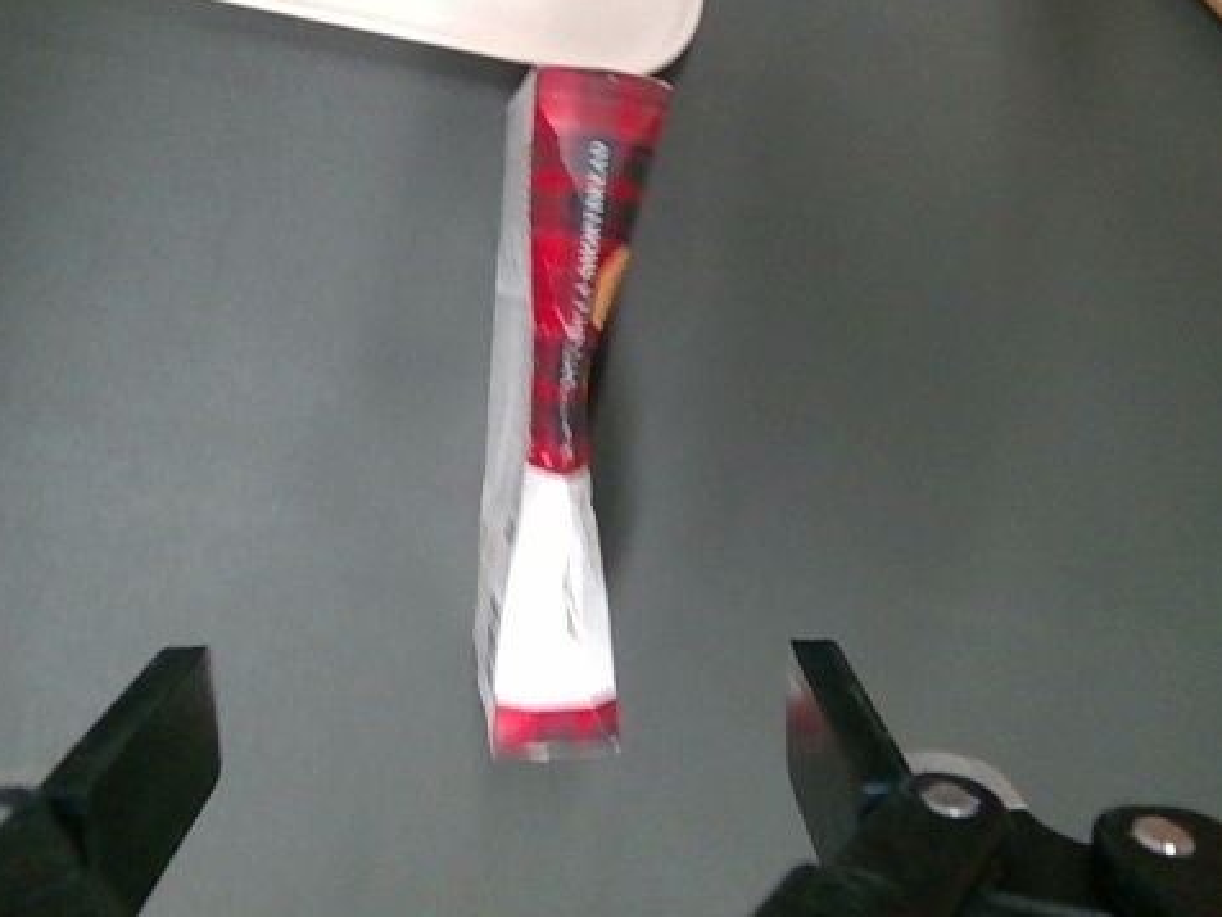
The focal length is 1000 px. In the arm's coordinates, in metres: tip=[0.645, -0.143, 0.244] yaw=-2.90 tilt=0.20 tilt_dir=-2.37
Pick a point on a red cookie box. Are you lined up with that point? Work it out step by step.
Red cookie box: pixel (555, 427)
Going straight down, the gripper lands at: (431, 430)
Offset right in the picture ≈ 0.032 m
Offset up in the picture ≈ 0.017 m
Picture right, in the arm's axes = (cos(yaw), sin(yaw)) = (cos(-2.90), sin(-2.90)) = (-0.971, -0.239)
Picture up, in the arm's axes = (-sin(yaw), cos(yaw)) = (0.239, -0.971)
Move = offset right × picture right + offset up × picture up = 0.032 × (-0.971, -0.239) + 0.017 × (0.239, -0.971) = (-0.027, -0.024) m
Goal = tip + move = (0.645, -0.143) + (-0.027, -0.024) = (0.618, -0.167) m
Distance to move = √((-0.027)² + (-0.024)²) = 0.036 m
Lined up (within 0.02 m)? 0.036 ≥ 0.02, so no
